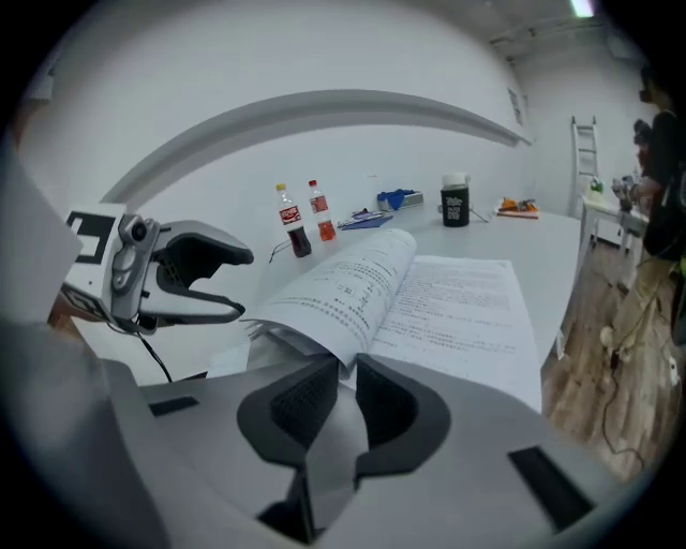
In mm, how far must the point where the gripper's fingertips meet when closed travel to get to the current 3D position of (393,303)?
119

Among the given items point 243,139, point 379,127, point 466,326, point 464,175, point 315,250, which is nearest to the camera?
point 466,326

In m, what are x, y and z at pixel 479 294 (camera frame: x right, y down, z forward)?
(0.173, 0.025, 0.172)

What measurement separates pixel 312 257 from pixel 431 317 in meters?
0.418

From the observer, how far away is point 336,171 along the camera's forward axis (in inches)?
35.37

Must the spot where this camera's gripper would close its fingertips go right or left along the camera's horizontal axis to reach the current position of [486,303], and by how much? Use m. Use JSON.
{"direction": "right", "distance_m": 0.176}

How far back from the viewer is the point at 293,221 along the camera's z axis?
499 millimetres

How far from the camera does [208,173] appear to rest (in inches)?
26.31

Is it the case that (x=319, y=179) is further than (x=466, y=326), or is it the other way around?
(x=319, y=179)

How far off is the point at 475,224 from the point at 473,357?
476mm

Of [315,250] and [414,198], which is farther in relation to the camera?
[414,198]

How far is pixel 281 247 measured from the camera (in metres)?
0.838

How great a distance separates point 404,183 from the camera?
1.060 meters

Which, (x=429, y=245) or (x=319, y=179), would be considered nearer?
(x=429, y=245)

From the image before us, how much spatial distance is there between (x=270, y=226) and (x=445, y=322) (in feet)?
3.219

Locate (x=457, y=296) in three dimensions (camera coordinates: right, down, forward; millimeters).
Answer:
(143, 28, 181)

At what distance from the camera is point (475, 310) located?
15.4 centimetres

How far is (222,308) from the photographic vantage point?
0.125 meters

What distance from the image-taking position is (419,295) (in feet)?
0.664

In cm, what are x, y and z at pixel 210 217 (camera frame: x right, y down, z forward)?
(-77.8, -33.5, 75.9)

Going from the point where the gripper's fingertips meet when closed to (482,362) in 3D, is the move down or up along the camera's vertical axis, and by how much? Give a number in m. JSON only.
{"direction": "down", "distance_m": 0.022}

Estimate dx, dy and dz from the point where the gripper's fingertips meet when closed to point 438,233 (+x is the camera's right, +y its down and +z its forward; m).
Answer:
(0.279, -0.172, 0.315)

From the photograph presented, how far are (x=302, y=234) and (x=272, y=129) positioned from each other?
0.762 meters

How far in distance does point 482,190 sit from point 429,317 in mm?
2069

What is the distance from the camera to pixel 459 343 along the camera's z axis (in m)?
0.128

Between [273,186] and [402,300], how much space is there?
3.129ft

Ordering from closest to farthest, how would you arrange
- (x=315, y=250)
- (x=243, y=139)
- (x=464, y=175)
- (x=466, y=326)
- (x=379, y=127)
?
(x=466, y=326) < (x=464, y=175) < (x=315, y=250) < (x=243, y=139) < (x=379, y=127)
